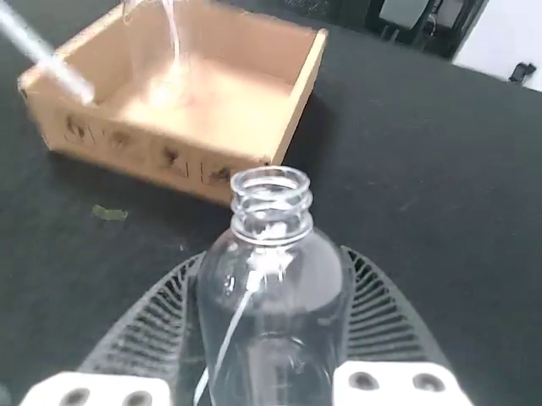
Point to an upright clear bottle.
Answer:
(271, 287)

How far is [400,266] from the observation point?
231 millimetres

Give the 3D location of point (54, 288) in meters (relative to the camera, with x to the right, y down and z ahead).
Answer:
(-0.110, 0.046, 0.201)

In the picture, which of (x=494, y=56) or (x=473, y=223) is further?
(x=494, y=56)

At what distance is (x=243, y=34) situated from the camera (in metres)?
0.306

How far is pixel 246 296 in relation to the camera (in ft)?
0.316

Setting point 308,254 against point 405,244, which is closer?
point 308,254

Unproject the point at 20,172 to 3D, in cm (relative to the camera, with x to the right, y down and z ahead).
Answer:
(-15.3, -1.7, 24.1)

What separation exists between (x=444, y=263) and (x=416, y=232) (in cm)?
2.5

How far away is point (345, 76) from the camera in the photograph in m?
0.330

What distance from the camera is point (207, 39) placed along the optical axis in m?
0.316

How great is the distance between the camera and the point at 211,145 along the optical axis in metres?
0.205

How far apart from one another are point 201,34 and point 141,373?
0.950 ft

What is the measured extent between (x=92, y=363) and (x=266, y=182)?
57 mm

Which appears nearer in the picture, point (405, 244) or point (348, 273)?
point (348, 273)

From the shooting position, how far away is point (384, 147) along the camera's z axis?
0.285 meters

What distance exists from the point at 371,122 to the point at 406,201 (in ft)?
0.247

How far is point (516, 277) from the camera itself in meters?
0.235
